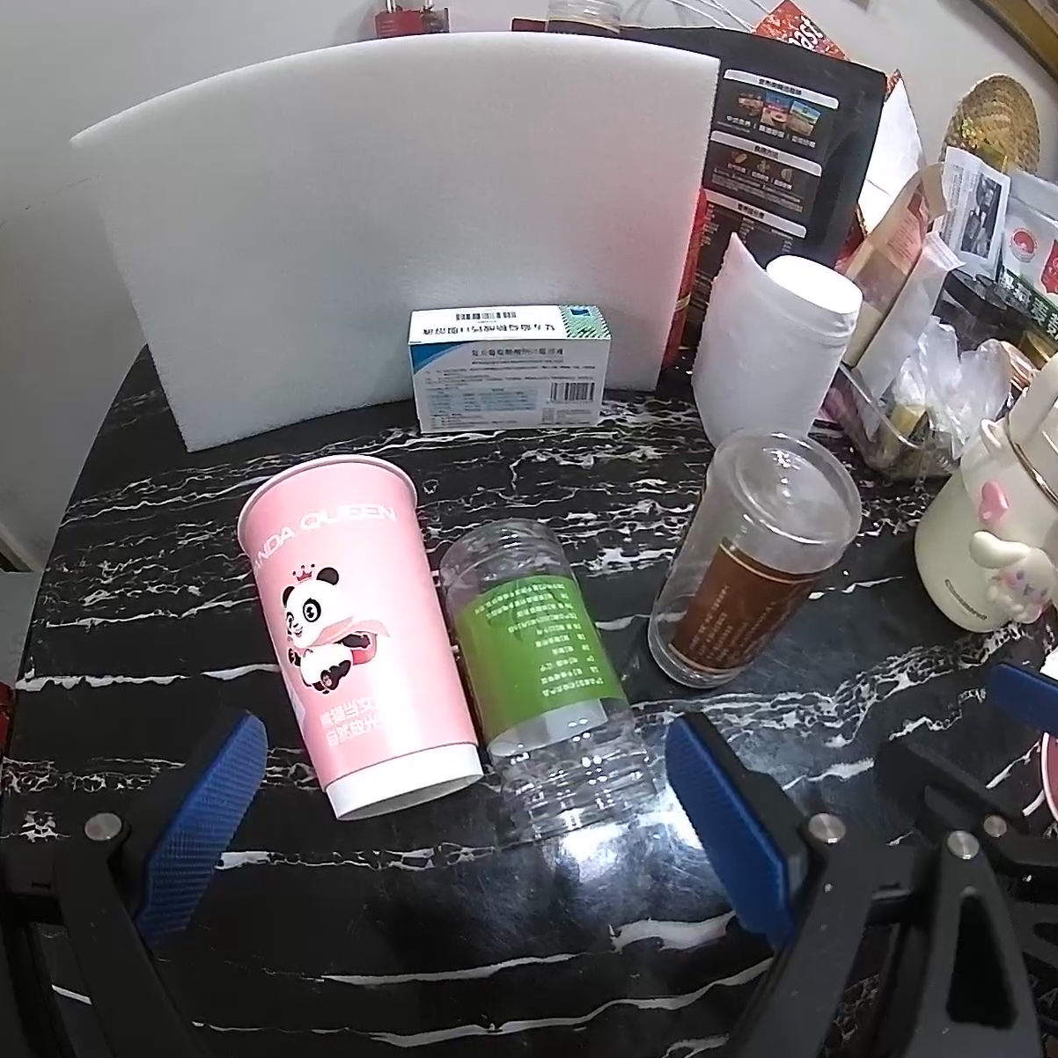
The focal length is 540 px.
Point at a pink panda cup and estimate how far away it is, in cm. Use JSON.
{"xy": [328, 535], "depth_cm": 20.8}
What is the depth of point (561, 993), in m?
0.167
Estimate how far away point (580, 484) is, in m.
0.323
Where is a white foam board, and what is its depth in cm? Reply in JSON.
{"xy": [290, 205], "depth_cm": 24.3}
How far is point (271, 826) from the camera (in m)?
0.214
